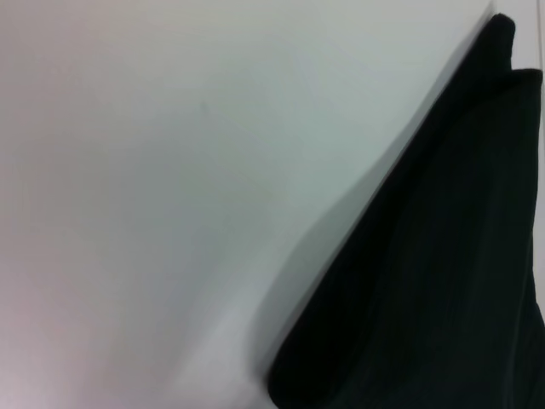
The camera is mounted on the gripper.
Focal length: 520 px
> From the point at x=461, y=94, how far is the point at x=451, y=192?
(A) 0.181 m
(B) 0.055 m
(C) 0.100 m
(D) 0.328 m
B
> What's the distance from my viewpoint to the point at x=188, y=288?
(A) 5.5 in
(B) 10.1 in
A
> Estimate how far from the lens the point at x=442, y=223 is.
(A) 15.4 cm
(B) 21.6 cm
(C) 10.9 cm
B
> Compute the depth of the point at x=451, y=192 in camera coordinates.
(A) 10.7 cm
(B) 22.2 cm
B
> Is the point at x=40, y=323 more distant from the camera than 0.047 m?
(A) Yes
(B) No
A
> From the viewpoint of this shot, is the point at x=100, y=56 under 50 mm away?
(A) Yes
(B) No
B
